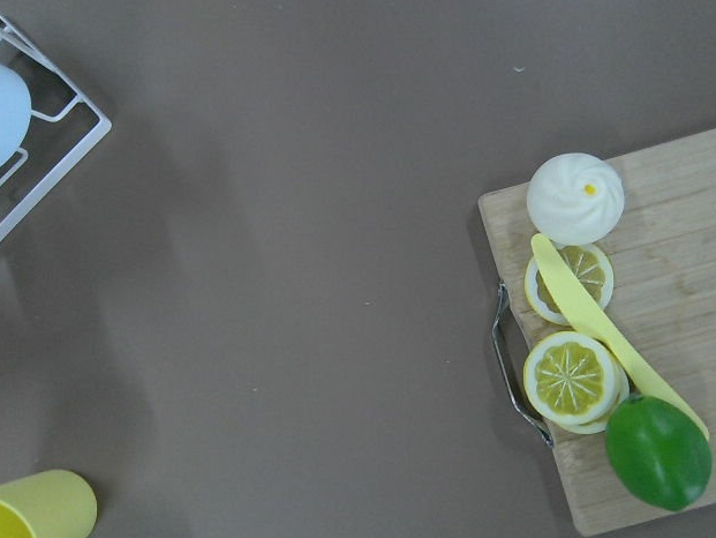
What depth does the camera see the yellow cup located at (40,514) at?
Looks like 324 mm.
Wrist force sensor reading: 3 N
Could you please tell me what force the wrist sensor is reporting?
3 N
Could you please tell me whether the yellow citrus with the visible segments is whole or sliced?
Sliced
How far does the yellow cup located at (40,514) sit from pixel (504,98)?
411 mm
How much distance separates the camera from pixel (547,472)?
373 mm or so.
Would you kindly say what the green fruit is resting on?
A wooden cutting board
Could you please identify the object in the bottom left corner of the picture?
A yellow cup
